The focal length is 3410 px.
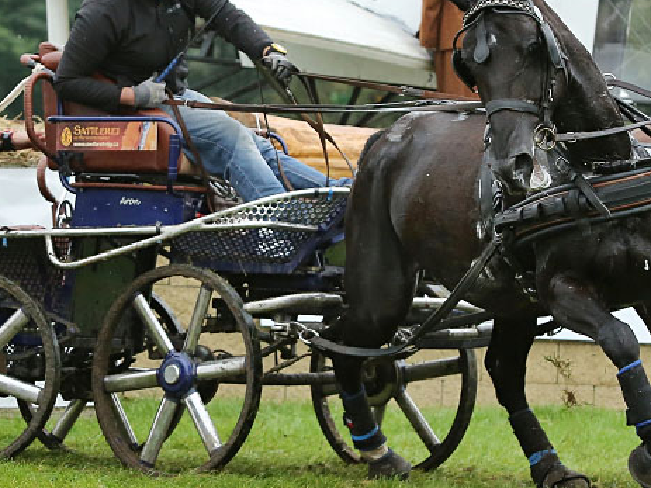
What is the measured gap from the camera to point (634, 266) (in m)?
12.8

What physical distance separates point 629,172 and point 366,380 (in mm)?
3405

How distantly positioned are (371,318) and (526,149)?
10.5ft

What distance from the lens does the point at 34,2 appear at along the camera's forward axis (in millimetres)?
77883

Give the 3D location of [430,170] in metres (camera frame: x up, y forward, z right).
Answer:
(0.31, 14.42, 0.45)

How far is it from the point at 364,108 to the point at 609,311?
1.82 m

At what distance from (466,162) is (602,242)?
1.60 m

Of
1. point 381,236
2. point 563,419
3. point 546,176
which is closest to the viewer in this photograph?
point 546,176

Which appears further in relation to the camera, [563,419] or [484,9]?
[563,419]

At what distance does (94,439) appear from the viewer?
732 inches

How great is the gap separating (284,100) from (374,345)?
4.86 feet

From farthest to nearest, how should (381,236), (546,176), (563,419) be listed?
(563,419), (381,236), (546,176)

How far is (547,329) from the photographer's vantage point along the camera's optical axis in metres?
15.8

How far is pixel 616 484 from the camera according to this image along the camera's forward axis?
15.6 meters

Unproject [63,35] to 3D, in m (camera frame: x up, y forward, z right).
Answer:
(1.56, 25.51, -1.96)

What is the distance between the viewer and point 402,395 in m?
17.2

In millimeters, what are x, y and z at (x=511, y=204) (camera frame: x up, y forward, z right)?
(152, 13140, 716)

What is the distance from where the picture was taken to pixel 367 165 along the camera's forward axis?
14982 millimetres

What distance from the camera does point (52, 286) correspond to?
1624cm

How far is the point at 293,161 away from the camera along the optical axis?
16.1 m

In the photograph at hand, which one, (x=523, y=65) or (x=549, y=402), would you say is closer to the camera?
(x=523, y=65)

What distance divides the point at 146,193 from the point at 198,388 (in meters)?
0.93

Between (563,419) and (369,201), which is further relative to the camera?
(563,419)
